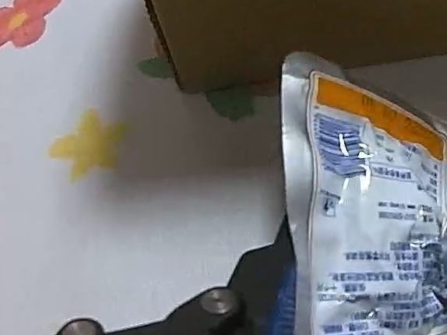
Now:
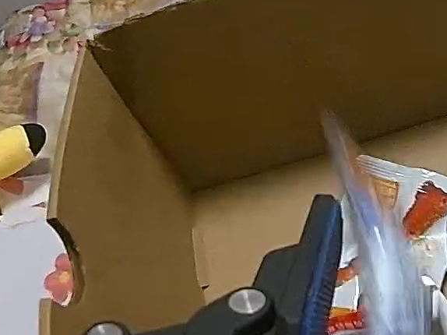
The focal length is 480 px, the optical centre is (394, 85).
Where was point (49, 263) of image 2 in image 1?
out of view
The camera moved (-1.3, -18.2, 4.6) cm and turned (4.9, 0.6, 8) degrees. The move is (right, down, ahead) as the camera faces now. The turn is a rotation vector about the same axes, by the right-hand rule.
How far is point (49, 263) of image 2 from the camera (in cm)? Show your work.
Match in image 1: out of view, so can't triangulate
Estimated depth ≈ 23.4 cm
